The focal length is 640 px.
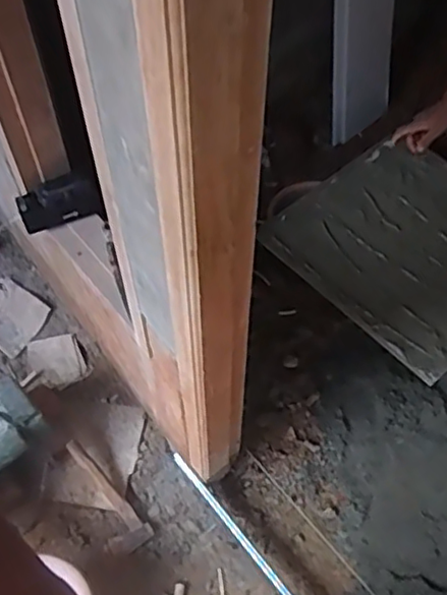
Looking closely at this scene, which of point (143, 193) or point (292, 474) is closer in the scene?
point (143, 193)

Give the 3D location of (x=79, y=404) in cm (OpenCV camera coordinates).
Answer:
(-34.0, 25.8, 152.0)

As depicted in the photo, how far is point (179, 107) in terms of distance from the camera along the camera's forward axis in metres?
0.553

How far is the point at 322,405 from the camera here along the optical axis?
1.566m

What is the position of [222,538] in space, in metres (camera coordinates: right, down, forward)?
(-0.002, 0.540, 1.397)

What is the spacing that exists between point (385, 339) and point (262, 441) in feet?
1.224

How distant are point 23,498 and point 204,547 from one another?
16.14 inches

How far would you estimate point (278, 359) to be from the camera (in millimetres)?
1614

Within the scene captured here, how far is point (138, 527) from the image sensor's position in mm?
1382

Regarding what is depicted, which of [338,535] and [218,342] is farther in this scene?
[338,535]

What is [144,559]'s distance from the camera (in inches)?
53.50

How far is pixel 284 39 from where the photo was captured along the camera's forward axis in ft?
6.157

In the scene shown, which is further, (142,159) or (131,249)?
(131,249)

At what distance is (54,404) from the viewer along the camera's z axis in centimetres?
152.5

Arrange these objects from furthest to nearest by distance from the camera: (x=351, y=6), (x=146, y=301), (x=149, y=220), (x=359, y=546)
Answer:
1. (x=351, y=6)
2. (x=359, y=546)
3. (x=146, y=301)
4. (x=149, y=220)

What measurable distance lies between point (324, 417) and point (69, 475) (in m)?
0.615

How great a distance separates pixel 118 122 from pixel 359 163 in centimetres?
119.0

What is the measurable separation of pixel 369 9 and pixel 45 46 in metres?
1.117

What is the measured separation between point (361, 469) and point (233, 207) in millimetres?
995

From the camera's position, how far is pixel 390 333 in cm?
147.3

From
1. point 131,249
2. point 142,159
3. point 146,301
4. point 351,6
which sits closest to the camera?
point 142,159

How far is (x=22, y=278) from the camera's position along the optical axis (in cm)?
158.5

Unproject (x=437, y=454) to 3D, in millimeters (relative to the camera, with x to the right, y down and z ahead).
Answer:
(506, 374, 1495)
